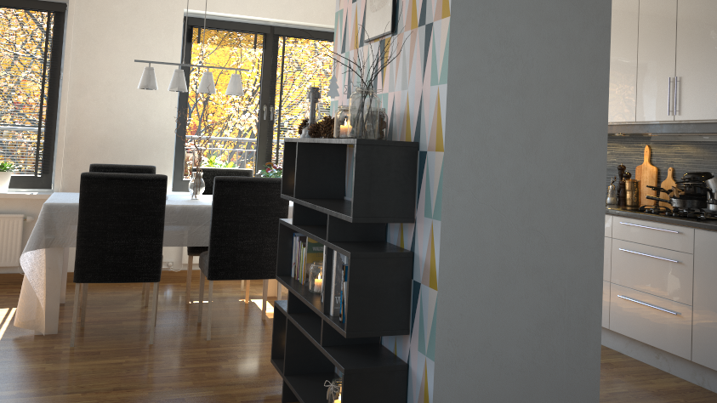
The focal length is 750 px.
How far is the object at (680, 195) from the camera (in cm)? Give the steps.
Edges: (648, 188), (707, 190)
True span: about 36.3 cm
Apparent span = sqrt((707 - 648)^2 + (190 - 188)^2) = 59 px
Distance from the camera = focal length * true span / apparent span = 750 * 36.3 / 59 = 461.4 cm
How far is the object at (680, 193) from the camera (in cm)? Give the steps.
Edges: (647, 195), (706, 198)
True span: about 36.2 cm
Apparent span = sqrt((706 - 647)^2 + (198 - 195)^2) = 59 px
Distance from the camera = focal length * true span / apparent span = 750 * 36.2 / 59 = 460.2 cm
